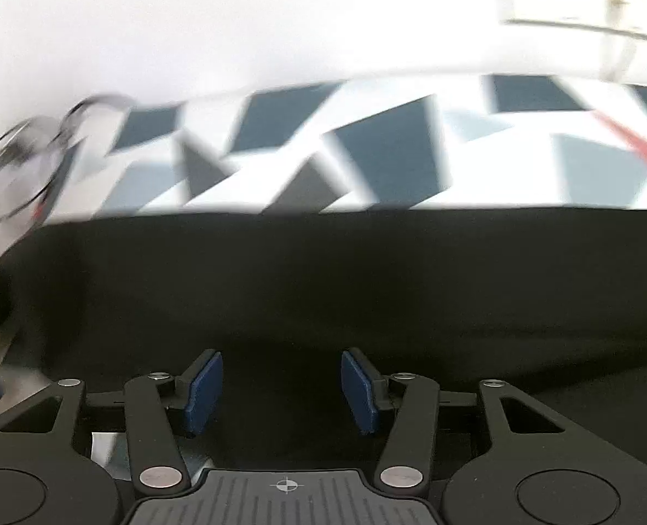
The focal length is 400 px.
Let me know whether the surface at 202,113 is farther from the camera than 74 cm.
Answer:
No.
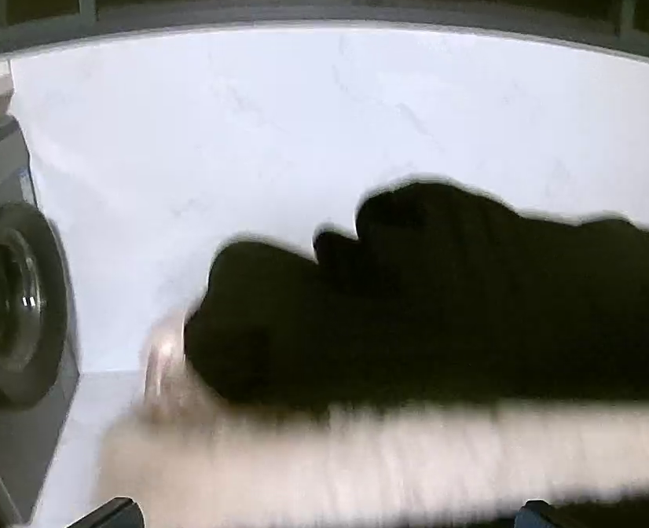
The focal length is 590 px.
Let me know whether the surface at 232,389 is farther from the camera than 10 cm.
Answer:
Yes.
